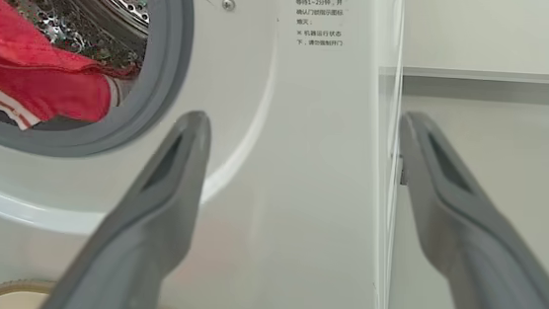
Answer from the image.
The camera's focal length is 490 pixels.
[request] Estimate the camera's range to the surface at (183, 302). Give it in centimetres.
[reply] Approx. 49.2 cm.
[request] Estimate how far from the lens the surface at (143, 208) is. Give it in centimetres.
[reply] Approx. 8.3 cm.
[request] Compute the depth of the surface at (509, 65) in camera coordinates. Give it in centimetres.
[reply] Approx. 89.1 cm.
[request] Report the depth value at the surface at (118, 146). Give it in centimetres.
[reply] Approx. 41.4 cm.
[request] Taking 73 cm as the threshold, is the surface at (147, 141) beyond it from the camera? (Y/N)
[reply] N.
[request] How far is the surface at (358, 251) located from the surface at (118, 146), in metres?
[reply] Approx. 0.219 m.
